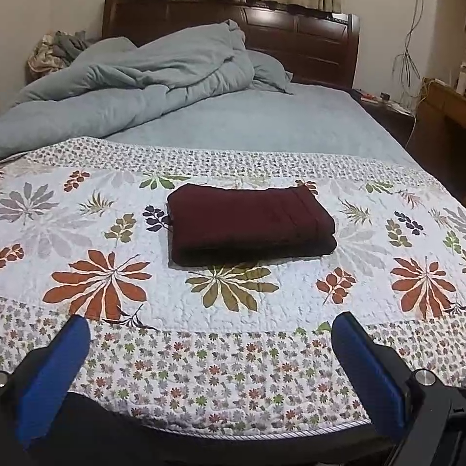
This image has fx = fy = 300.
Input: how long is the thing, the dark maroon pants
Report lengths in cm. Roughly is fine. Return JSON.
Output: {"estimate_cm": 32}
Input: Out of the dark wooden headboard and the rumpled grey-blue duvet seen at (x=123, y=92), which one is the farther away? Return JSON.
Output: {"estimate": "dark wooden headboard"}
Input: What depth does the camera see the dark maroon pants at? Report lengths in cm. Roughly is fine. Return JSON.
Output: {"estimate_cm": 55}
